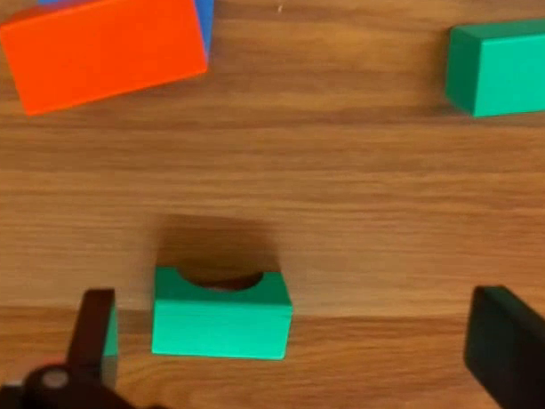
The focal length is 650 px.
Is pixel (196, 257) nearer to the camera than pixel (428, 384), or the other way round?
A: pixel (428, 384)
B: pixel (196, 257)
B: pixel (196, 257)
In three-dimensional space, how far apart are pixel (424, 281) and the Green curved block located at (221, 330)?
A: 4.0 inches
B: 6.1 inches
A: 4.0 inches
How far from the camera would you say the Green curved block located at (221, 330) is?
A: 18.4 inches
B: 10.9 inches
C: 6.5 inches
B: 10.9 inches
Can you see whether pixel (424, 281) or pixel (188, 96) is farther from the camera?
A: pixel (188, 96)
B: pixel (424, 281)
B: pixel (424, 281)
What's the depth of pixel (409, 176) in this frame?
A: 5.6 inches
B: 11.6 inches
B: 11.6 inches
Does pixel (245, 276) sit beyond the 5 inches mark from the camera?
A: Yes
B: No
A: Yes
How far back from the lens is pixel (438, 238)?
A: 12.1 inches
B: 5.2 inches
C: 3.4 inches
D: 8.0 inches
A: 12.1 inches
